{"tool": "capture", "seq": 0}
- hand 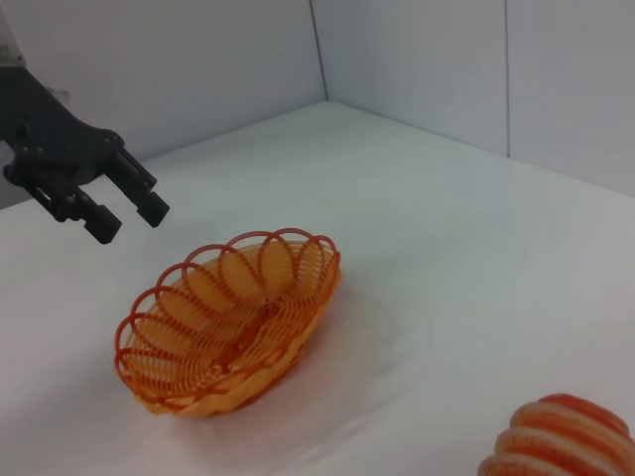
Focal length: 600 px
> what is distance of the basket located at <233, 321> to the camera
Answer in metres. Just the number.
0.446
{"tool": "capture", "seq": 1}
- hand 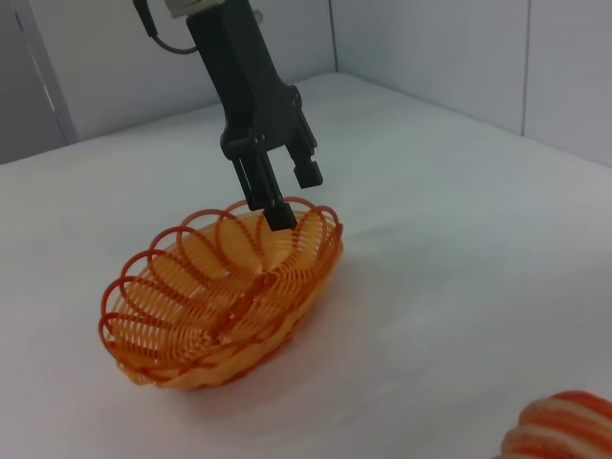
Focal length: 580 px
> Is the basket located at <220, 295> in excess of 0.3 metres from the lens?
yes
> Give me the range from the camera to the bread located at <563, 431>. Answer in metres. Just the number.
0.240
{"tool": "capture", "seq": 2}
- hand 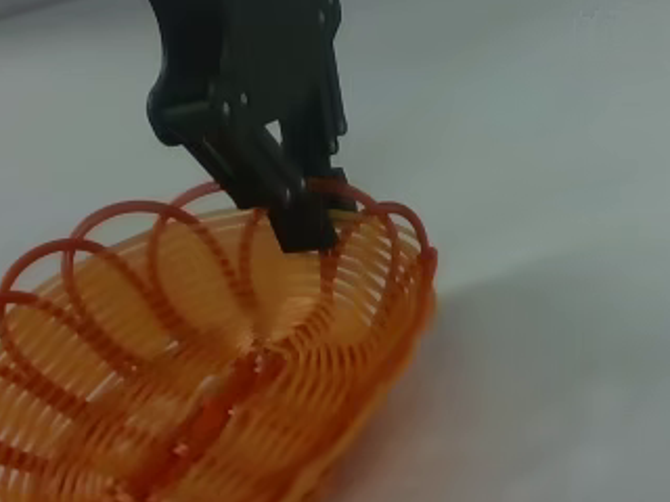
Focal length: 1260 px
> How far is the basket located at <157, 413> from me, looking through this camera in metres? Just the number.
0.397
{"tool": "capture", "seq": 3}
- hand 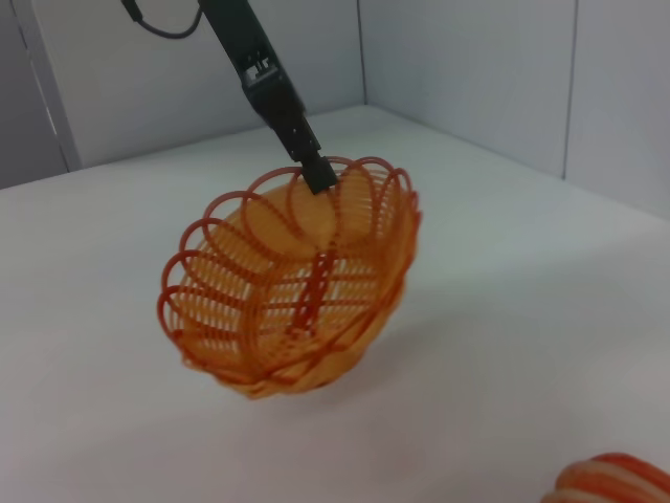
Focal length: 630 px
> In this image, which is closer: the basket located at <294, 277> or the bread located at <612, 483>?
bread
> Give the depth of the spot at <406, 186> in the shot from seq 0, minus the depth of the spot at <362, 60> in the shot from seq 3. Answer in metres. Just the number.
-0.270
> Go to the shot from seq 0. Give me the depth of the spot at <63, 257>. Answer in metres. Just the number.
0.614
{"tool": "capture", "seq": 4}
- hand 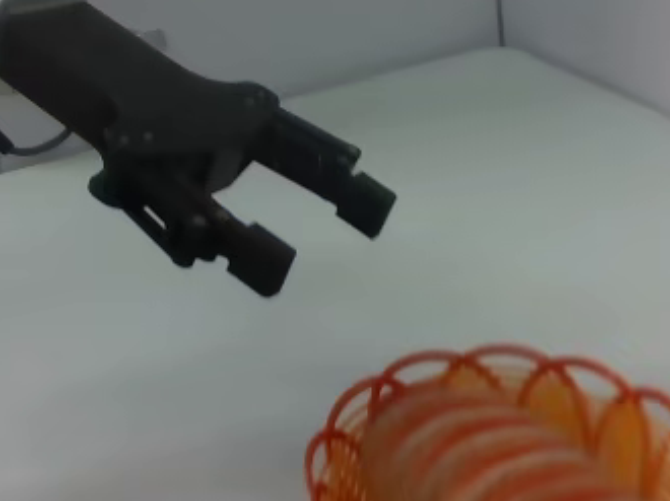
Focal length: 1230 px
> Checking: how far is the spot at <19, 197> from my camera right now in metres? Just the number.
0.795
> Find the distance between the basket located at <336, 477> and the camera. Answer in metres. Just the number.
0.422
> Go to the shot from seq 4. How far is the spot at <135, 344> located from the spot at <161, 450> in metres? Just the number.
0.096
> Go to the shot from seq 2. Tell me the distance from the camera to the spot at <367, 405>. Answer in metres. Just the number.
0.365
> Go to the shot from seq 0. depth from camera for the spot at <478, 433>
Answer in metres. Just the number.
0.324
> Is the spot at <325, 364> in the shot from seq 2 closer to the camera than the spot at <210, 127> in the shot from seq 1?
yes
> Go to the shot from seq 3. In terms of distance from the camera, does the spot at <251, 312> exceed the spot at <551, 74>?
no
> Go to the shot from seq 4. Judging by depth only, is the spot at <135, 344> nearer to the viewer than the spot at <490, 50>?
yes
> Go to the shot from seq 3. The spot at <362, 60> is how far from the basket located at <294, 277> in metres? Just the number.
0.597
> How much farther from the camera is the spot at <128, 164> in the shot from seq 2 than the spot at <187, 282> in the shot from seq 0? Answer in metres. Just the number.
0.142
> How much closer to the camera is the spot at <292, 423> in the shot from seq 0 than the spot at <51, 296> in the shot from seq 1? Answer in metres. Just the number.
0.100
